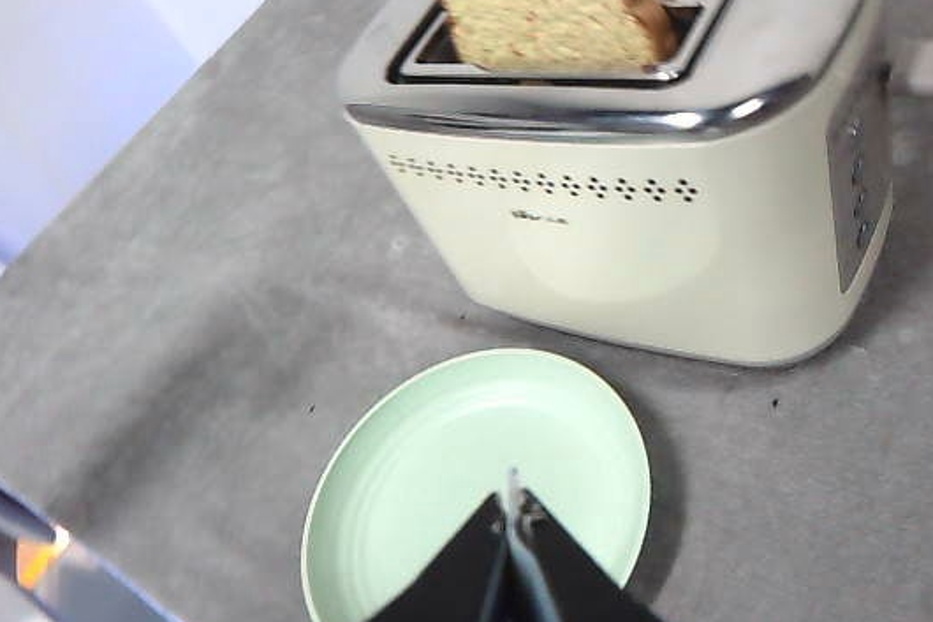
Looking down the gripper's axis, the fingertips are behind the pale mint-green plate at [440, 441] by 12.3 in.
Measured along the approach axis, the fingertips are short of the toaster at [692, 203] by 8.3 in.
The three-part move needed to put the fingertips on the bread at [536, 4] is 0.4 in to the right, 3.6 in up and 10.2 in forward.
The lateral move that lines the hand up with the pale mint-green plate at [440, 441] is 1.7 in to the left.
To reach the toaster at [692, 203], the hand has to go right.
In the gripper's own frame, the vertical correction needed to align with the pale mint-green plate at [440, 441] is 5.8 in down.
